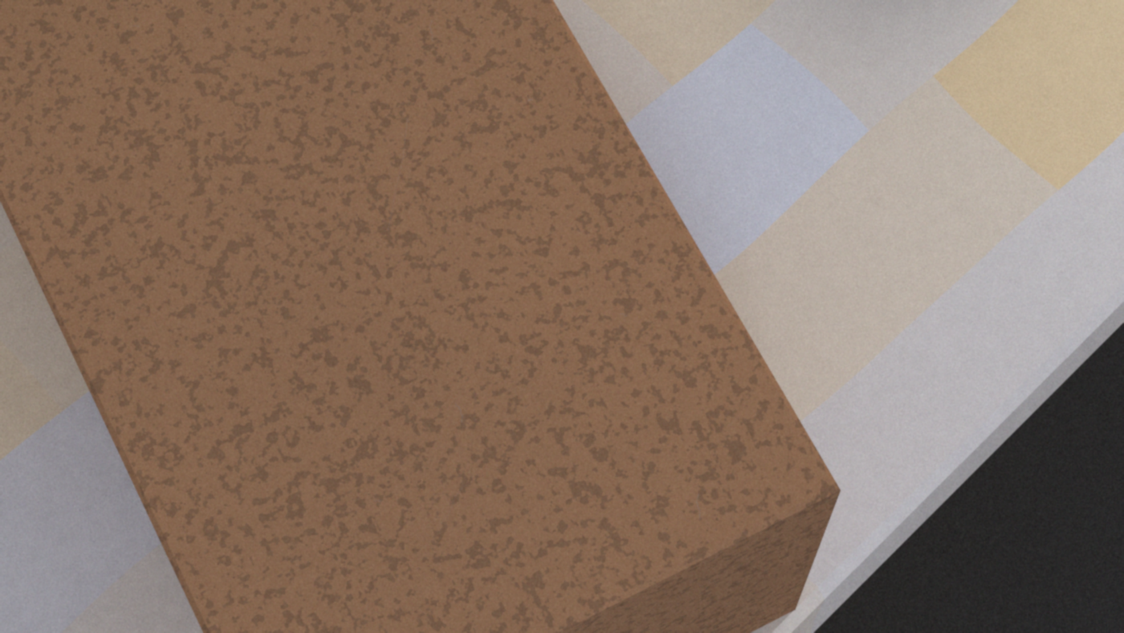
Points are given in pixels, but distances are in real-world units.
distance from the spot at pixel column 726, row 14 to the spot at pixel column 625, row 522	0.132 m.
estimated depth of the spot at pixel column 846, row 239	0.398 m.
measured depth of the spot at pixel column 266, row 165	0.332 m.
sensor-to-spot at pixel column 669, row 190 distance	0.401 m.
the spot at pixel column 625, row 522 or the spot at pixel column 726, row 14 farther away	The spot at pixel column 726, row 14.
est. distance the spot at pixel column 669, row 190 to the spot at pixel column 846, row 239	0.031 m.
